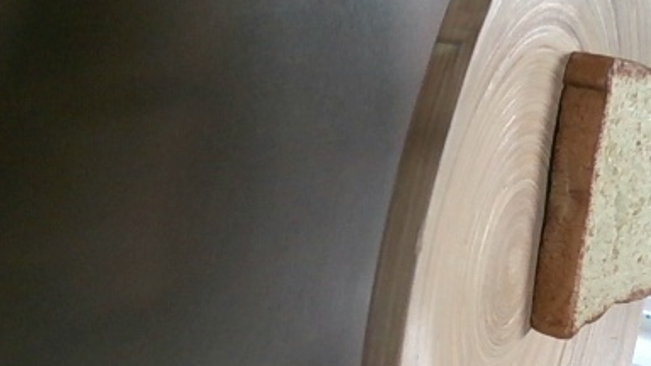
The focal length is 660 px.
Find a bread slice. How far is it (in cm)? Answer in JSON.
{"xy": [638, 141], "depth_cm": 25.2}
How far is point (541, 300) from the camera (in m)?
0.245
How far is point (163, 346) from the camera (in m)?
0.211
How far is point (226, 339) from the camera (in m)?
0.247
